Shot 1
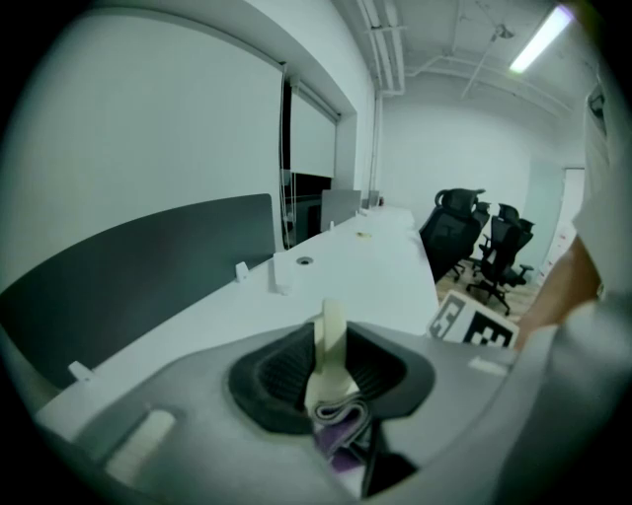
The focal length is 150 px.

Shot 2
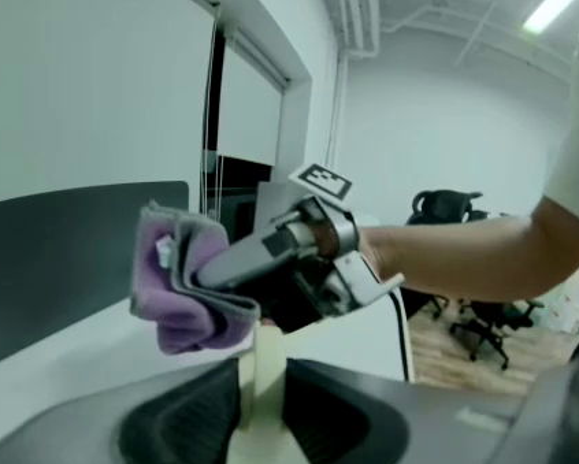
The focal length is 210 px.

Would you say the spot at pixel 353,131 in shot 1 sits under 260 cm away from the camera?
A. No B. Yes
B
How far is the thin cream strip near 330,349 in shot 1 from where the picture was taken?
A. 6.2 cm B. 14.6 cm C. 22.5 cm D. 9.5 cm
D
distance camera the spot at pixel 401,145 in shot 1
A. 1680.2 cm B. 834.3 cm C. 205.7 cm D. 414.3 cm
C
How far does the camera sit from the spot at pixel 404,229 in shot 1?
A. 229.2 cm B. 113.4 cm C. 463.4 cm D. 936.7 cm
B
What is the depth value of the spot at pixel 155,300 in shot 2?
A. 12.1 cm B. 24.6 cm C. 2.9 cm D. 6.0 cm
A
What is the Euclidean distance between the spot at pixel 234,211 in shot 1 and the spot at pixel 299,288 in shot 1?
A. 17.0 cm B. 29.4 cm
B
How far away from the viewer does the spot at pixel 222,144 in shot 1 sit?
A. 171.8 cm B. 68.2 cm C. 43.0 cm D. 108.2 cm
C
